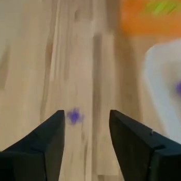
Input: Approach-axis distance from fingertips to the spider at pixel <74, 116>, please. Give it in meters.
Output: 0.174 m.
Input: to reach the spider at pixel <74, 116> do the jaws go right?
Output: No.
